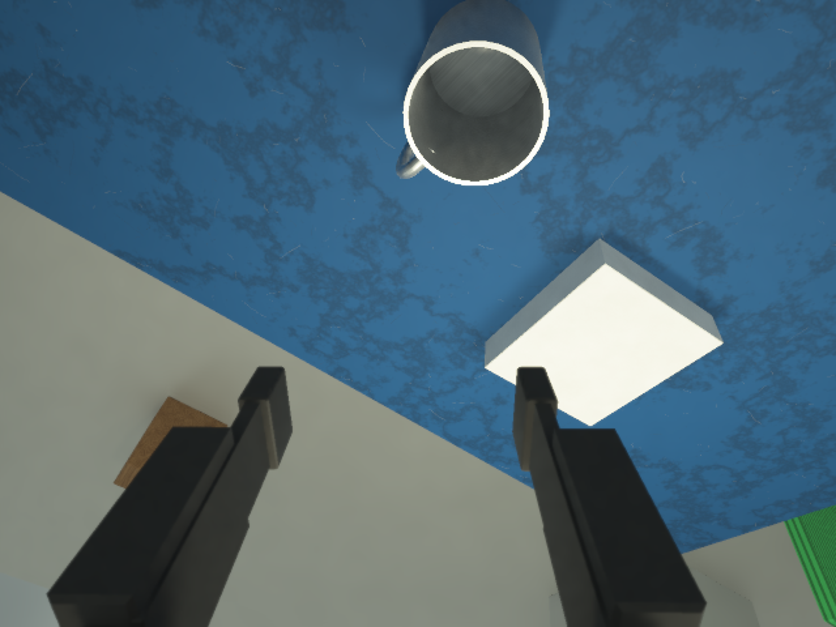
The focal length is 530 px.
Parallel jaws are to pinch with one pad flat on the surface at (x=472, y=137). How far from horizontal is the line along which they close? 0°.
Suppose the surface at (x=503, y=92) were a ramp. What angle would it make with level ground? 0°.
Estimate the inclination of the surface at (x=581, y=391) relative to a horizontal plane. 0°.
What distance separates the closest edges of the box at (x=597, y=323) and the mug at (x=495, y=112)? 14.4 centimetres.
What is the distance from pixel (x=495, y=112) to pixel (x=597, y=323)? 21.2 centimetres.
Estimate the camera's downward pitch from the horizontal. 48°.
